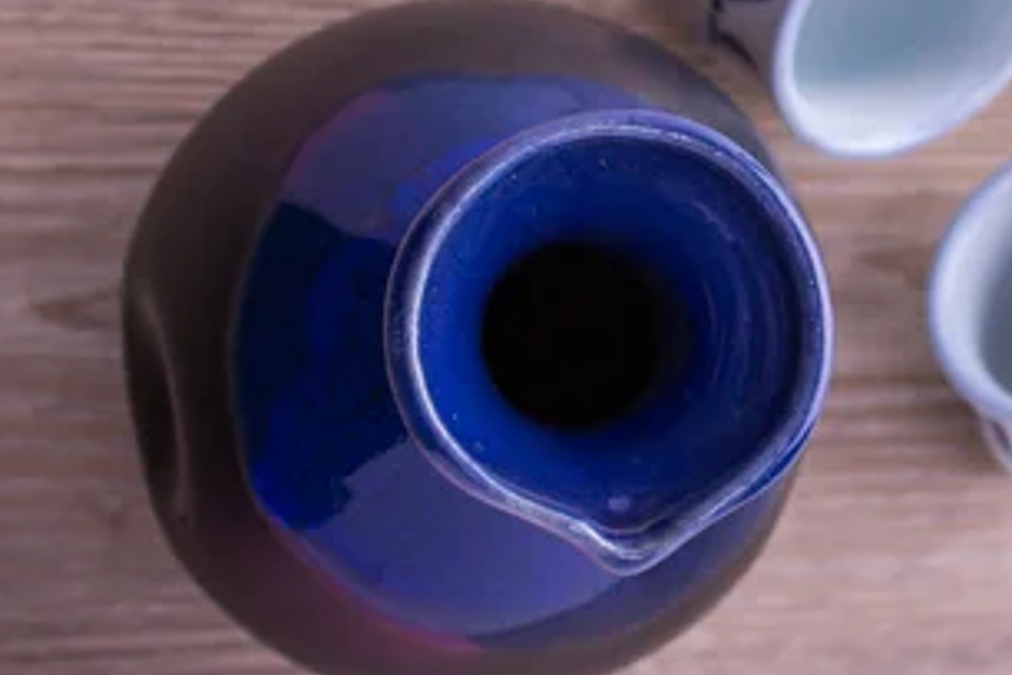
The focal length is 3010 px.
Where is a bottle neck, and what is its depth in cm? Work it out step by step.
Pixel: (610, 332)
Endpoints: (405, 246), (815, 415)
Size in pixels = √((815 − 405)² + (415 − 246)²) = 443 px
Actual size ≈ 4.7 cm
Depth = focal length × actual size / size in pixels = 3010 × 4.7 / 443 = 31.9 cm
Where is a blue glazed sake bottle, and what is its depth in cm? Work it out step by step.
Pixel: (474, 345)
Endpoints: (190, 570), (745, 127)
Size in pixels = √((745 − 190)² + (570 − 127)²) = 710 px
Actual size ≈ 8.0 cm
Depth = focal length × actual size / size in pixels = 3010 × 8.0 / 710 = 33.9 cm
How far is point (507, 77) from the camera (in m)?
0.351
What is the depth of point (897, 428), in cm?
43.9
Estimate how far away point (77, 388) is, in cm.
42.1
